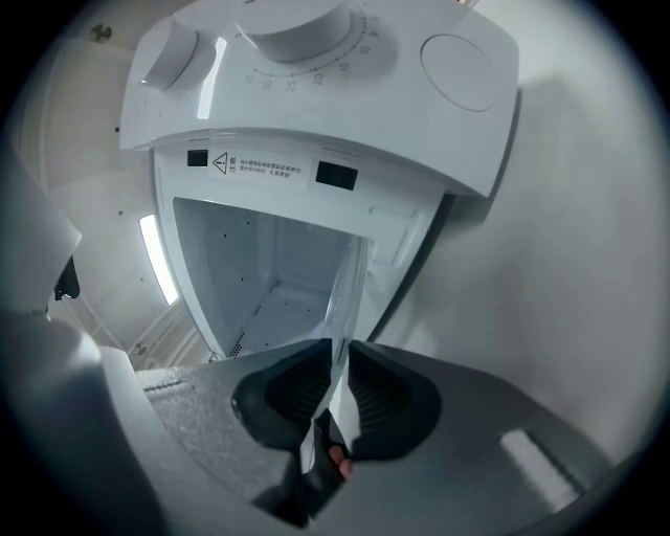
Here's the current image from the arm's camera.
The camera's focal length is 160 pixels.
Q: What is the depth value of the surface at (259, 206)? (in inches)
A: 3.9
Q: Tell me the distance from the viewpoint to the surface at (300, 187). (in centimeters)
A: 9.4
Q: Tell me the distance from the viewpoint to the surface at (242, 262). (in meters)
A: 0.239
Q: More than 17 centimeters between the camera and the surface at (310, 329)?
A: yes
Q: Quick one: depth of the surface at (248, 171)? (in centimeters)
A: 8.8
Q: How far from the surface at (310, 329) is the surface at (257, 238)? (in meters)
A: 0.241
